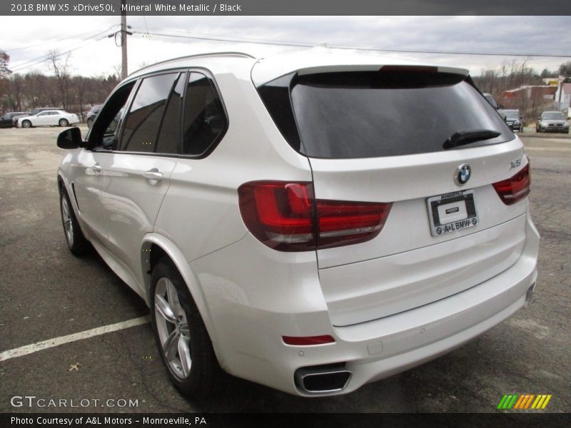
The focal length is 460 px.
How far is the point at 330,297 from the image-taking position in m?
1.87

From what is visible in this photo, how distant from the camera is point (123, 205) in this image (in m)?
3.03

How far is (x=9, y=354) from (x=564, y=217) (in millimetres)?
6627

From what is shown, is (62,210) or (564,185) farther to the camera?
(564,185)

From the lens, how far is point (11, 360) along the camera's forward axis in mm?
2941

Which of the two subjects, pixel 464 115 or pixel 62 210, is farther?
pixel 62 210

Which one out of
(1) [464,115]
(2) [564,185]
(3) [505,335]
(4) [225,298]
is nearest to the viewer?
(4) [225,298]

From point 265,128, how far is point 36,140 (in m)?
24.4

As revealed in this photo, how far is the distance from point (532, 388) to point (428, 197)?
1.43 metres

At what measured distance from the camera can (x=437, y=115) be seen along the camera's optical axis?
228 centimetres

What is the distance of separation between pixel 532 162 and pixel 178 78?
12.8 m

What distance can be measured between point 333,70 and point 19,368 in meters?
2.56

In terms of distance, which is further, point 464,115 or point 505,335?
point 505,335

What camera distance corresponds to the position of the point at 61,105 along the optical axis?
73.4 metres

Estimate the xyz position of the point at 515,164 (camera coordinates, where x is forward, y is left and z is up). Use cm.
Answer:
(244, -121, 26)

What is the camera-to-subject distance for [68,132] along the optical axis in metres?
4.05

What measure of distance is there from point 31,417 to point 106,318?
3.64 ft

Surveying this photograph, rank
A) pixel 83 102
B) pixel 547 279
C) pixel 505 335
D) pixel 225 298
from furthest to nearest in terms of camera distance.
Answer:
pixel 83 102, pixel 547 279, pixel 505 335, pixel 225 298

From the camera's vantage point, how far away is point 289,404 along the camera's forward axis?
2.53m

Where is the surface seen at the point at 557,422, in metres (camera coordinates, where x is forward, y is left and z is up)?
(2.34, -1.38, -1.06)

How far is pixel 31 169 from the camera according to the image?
12.2m

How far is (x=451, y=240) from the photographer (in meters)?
2.13

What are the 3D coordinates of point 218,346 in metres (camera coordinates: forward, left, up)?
(2.15, 0.31, -0.61)
